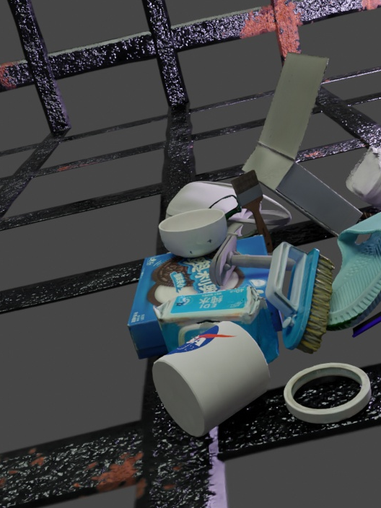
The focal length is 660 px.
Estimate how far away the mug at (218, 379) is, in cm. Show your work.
Edges: (164, 407), (260, 347)
Physical span across the view ≈ 12.3 cm
Apparent span = √((260 - 164)² + (407 - 347)²) = 113 px
Distance = focal length × physical span / apparent span = 660 × 12.3 / 113 = 71.8 cm
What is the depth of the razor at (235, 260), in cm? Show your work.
Edges: (209, 268), (294, 248)
Physical span across the view ≈ 11.8 cm
Apparent span = √((294 - 209)² + (268 - 248)²) = 87 px
Distance = focal length × physical span / apparent span = 660 × 11.8 / 87 = 89.5 cm
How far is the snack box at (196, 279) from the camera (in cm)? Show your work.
Edges: (130, 311), (265, 285)
Physical span across the view ≈ 19.7 cm
Apparent span = √((265 - 130)² + (311 - 285)²) = 137 px
Distance = focal length × physical span / apparent span = 660 × 19.7 / 137 = 94.9 cm
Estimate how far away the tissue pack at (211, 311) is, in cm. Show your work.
Edges: (159, 325), (279, 325)
Physical span across the view ≈ 14.4 cm
Apparent span = 279 - 159 = 120 px
Distance = focal length × physical span / apparent span = 660 × 14.4 / 120 = 79.2 cm
